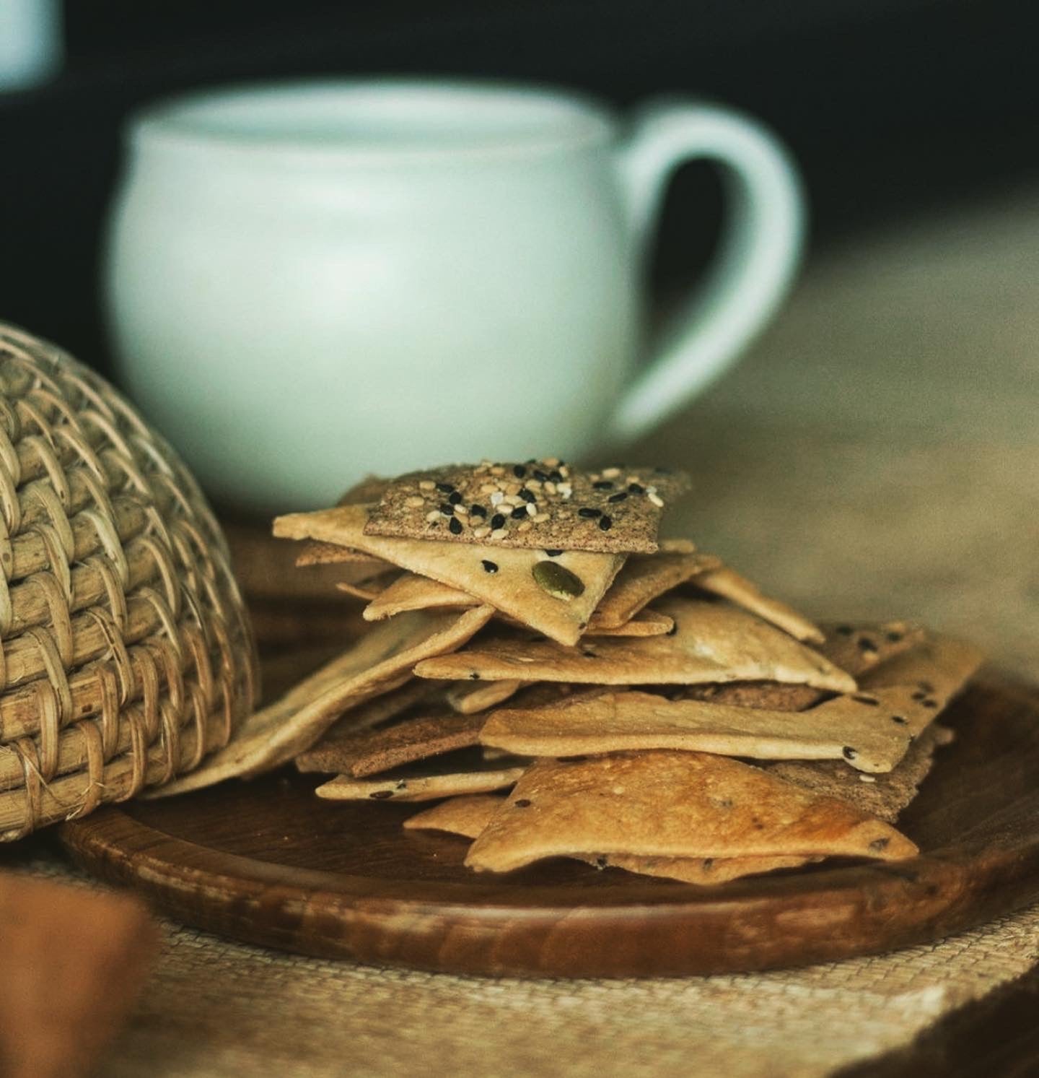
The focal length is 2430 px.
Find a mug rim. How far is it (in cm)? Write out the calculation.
Position in the image: (384, 102)
Opposite edges: (126, 128), (612, 120)
Span in the image = sqrt((612 - 126)^2 + (128 - 120)^2) = 486 px
True span ≈ 8.8 cm
Depth = focal length * true span / span in the image = 2430 * 8.8 / 486 = 44.0 cm
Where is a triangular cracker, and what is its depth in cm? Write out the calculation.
Position in the image: (713, 729)
Opposite edges: (483, 729), (920, 729)
Span in the image = 920 - 483 = 437 px
True span ≈ 5.8 cm
Depth = focal length * true span / span in the image = 2430 * 5.8 / 437 = 32.3 cm
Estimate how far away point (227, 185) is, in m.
0.41
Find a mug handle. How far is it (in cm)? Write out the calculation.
Position in the image: (737, 257)
Opposite edges: (680, 406), (728, 111)
Span in the image = sqrt((728 - 680)^2 + (406 - 111)^2) = 299 px
True span ≈ 5.6 cm
Depth = focal length * true span / span in the image = 2430 * 5.6 / 299 = 45.5 cm
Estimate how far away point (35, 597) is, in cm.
31.2
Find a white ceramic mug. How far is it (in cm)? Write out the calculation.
Position in the image: (420, 274)
Opposite edges: (113, 306), (802, 231)
Span in the image = sqrt((802 - 113)^2 + (306 - 231)^2) = 693 px
True span ≈ 11.9 cm
Depth = focal length * true span / span in the image = 2430 * 11.9 / 693 = 41.7 cm
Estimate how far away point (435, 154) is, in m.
0.41
